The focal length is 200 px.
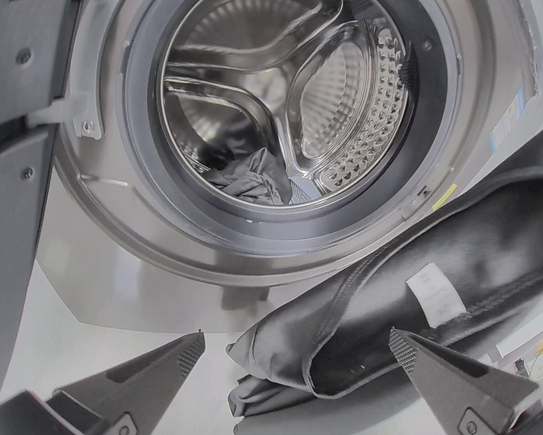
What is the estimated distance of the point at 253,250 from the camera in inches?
9.52

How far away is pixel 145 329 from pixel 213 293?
20.0 cm

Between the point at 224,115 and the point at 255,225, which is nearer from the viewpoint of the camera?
the point at 255,225

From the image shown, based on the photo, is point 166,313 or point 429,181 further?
point 166,313

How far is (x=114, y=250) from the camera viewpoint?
0.612ft

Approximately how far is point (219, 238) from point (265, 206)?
0.340ft

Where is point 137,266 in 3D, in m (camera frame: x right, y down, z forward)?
(-0.161, 0.055, 0.210)

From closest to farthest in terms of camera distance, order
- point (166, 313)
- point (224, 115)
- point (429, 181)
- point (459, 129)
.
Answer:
1. point (459, 129)
2. point (429, 181)
3. point (166, 313)
4. point (224, 115)

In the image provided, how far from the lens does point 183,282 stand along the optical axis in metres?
0.251

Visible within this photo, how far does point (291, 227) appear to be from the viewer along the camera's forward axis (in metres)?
0.283

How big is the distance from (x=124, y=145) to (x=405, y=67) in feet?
0.968

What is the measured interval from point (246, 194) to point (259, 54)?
0.888 ft

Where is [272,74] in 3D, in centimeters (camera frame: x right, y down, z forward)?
(-0.3, -28.2, 34.5)

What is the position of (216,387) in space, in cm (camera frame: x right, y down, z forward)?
(-12.2, 34.1, 31.6)

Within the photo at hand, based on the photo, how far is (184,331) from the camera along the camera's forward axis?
1.203 feet

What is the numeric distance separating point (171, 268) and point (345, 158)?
0.423 metres

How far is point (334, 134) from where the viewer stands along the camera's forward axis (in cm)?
45.3

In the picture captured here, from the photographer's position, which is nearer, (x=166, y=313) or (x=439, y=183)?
(x=439, y=183)

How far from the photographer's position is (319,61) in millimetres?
337

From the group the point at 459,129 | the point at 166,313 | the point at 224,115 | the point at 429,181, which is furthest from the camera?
the point at 224,115

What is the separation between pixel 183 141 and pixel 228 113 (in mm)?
119

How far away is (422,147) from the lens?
0.196 m

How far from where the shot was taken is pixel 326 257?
298 mm
